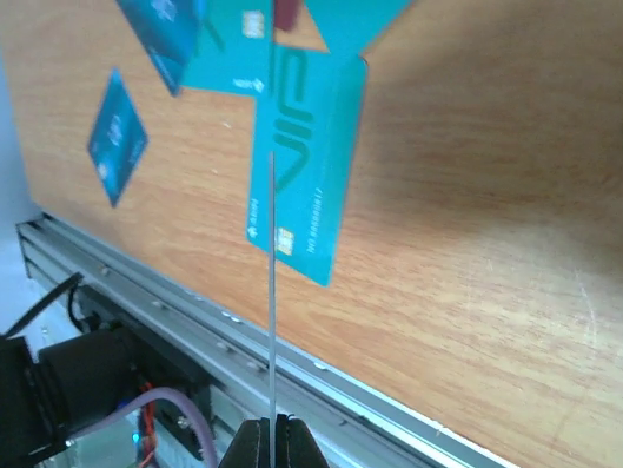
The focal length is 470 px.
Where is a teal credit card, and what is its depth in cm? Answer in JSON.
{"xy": [309, 114], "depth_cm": 17.1}
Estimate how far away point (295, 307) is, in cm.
20.8
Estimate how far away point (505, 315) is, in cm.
13.5
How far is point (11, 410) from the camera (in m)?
0.27
